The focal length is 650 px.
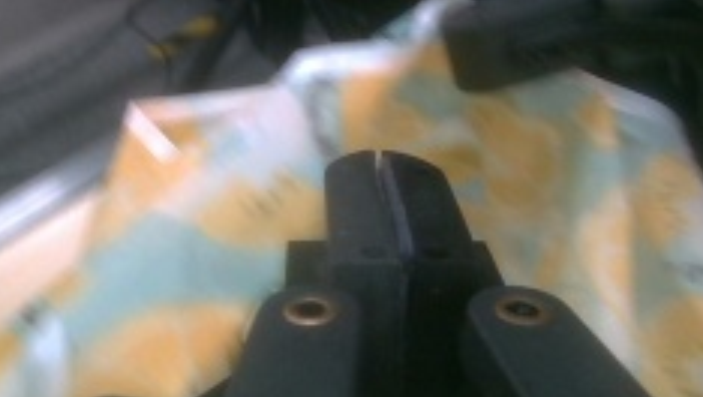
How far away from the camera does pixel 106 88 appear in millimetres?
1508

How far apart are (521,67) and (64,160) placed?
4.382ft

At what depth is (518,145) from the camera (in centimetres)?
18.6

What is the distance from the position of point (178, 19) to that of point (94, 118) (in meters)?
0.424

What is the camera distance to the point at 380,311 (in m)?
0.079

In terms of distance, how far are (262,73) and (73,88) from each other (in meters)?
0.449

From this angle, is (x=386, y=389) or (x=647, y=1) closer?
(x=386, y=389)

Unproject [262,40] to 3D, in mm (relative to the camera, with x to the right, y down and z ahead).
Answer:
(-208, -368, 1497)

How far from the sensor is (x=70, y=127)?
1.416 m

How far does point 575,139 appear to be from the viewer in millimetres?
186

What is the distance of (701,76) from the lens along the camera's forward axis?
0.584ft

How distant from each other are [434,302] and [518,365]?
0.018m

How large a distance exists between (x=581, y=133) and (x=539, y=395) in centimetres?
13.9

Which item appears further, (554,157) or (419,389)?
(554,157)

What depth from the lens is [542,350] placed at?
0.217ft

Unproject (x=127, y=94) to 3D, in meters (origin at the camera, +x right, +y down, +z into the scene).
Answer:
(-0.531, -0.246, 1.507)

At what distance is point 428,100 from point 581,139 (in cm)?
4.4

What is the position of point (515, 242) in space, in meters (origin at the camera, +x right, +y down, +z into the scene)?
(0.043, 0.011, 0.174)

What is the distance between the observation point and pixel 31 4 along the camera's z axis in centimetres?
168.1

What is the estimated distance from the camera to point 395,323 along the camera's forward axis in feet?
0.262

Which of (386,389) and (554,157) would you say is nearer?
(386,389)
